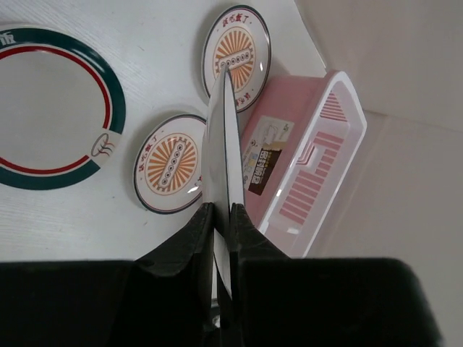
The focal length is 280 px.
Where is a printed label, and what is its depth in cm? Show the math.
Location: (270, 135)
Edges: (246, 189), (278, 119)
Span in the image = √((278 − 246)² + (189 − 119)²) = 77 px
Real span ≈ 14.8 cm
Depth = focal length × real span ÷ span in the image = 280 × 14.8 ÷ 77 = 53.8 cm
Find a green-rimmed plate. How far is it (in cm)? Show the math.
Location: (63, 103)
Edges: (62, 33), (62, 186)
Span in the image = 186 − 33 = 153 px
Real span ≈ 17.4 cm
Depth = focal length × real span ÷ span in the image = 280 × 17.4 ÷ 153 = 31.8 cm
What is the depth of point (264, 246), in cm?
8.6
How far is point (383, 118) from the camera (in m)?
0.912
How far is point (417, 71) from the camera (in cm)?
62.3
